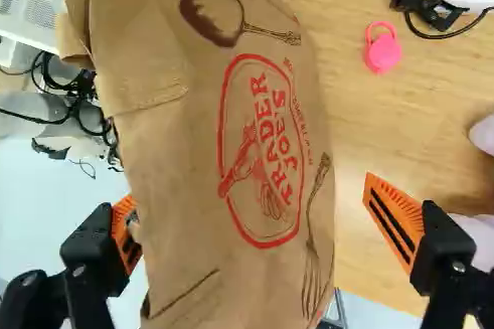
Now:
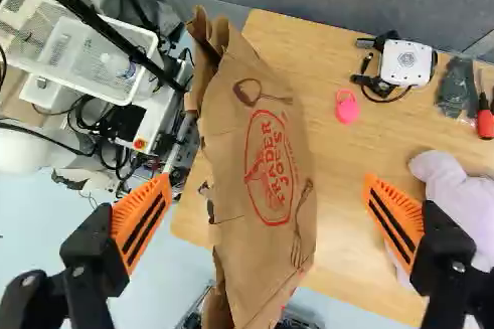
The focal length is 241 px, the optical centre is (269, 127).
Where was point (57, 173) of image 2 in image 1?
[37, 142]
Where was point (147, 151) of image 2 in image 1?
hidden
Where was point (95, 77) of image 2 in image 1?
[52, 25]
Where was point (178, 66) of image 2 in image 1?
hidden
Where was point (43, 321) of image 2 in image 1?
on the gripper
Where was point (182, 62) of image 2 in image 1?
out of view
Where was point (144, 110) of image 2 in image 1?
hidden
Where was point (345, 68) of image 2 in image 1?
out of view
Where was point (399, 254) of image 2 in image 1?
on the gripper
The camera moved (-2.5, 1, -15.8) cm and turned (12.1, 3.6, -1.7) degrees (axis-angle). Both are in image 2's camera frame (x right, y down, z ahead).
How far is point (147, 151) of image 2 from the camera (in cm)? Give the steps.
In image 1: hidden, so can't triangulate
Depth by eye ≈ 79.7 cm
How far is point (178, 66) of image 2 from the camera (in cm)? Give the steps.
In image 1: hidden, so can't triangulate
Depth by eye ≈ 86.2 cm
